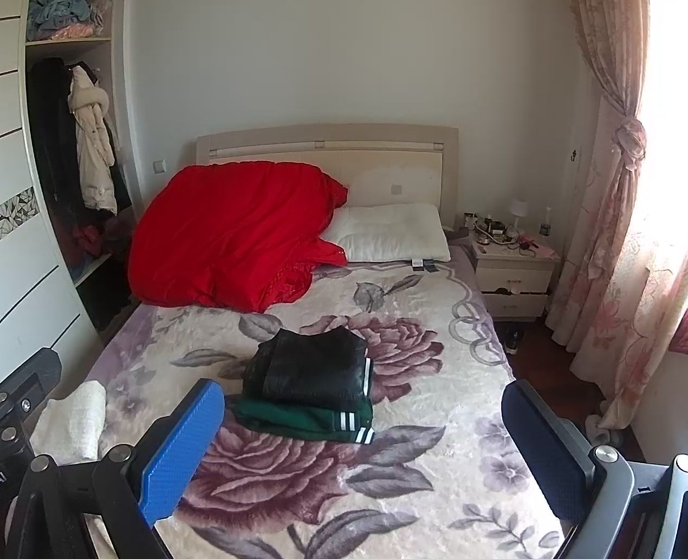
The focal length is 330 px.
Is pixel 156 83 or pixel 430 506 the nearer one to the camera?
pixel 430 506

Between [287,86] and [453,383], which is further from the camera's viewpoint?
[287,86]

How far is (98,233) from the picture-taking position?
1848 millimetres

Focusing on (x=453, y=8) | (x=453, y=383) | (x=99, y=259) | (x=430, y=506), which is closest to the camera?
(x=430, y=506)

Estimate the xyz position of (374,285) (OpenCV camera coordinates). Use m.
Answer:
(0.134, 0.027, 1.475)

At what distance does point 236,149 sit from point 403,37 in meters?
1.156

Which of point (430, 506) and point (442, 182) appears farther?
point (442, 182)

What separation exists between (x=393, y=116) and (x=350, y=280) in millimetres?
994

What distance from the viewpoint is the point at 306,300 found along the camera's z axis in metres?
1.388

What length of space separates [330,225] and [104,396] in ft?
4.429

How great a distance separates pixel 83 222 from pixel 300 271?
1.563 metres

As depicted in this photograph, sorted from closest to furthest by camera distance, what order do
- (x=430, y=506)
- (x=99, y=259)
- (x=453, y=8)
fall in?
(x=430, y=506), (x=453, y=8), (x=99, y=259)

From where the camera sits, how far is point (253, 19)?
147.6 cm

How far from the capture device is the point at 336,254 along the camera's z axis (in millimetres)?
1625

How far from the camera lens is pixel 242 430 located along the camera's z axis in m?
0.839

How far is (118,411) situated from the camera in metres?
0.872

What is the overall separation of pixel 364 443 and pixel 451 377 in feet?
1.170

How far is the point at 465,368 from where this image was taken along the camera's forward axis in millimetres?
1014

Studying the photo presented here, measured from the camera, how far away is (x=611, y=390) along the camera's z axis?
1170 millimetres

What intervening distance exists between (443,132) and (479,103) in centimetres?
30.3

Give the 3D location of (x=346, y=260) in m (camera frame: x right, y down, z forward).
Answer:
(0.014, -0.093, 1.637)

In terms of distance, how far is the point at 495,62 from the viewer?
59.04 inches

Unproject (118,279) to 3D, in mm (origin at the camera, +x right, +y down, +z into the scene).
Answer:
(-1699, -13, 2123)
